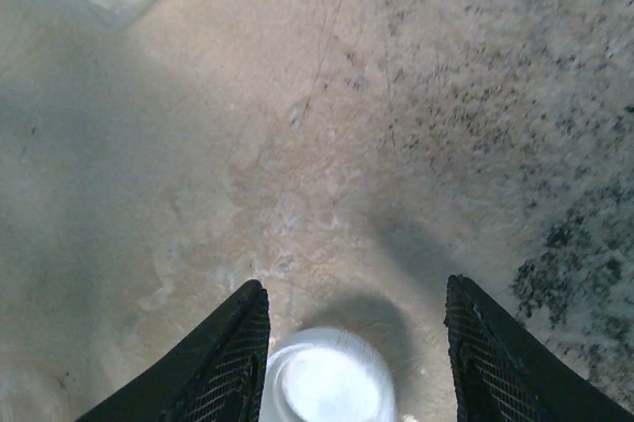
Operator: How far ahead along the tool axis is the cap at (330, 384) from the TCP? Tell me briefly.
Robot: 1.2 centimeters in the pointing direction.
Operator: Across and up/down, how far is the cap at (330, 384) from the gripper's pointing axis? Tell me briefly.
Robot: It's 0.8 centimeters to the left and 4.6 centimeters down.
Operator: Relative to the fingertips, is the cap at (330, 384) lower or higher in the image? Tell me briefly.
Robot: The cap at (330, 384) is lower in the image.
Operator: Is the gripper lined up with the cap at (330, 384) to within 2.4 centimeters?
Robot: Nope.
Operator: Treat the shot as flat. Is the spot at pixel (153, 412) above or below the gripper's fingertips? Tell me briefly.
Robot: The spot at pixel (153, 412) appears below the gripper's fingertips in the shot.
